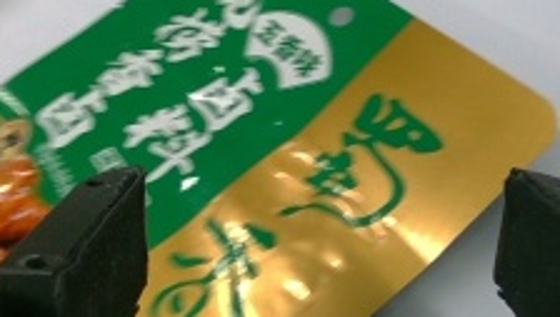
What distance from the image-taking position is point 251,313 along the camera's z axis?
160mm

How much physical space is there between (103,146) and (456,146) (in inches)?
4.69

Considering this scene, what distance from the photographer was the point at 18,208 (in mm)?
187

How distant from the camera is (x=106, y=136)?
0.637ft

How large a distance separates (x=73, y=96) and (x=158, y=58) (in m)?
0.04

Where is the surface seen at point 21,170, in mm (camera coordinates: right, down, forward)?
(-93, 5, 194)

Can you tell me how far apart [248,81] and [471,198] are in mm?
86

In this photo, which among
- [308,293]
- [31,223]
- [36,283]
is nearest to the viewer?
[36,283]

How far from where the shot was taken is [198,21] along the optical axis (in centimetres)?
21.4

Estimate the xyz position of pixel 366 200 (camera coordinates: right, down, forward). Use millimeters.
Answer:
(26, 13, 167)

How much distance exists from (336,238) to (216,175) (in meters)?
0.05

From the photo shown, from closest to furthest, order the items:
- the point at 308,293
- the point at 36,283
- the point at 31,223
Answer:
the point at 36,283, the point at 308,293, the point at 31,223

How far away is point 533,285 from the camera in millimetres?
89

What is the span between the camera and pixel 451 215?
15.8 centimetres

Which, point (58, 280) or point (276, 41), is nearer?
point (58, 280)

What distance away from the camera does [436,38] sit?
182 mm

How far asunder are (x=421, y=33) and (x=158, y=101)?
0.313 ft

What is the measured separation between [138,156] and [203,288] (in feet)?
0.17

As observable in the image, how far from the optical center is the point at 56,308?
65mm

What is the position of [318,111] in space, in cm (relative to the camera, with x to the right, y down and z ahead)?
(1.3, -1.6, 18.4)

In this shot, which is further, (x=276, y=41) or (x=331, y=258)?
(x=276, y=41)

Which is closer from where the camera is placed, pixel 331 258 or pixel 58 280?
pixel 58 280

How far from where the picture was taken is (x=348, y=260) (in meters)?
0.16
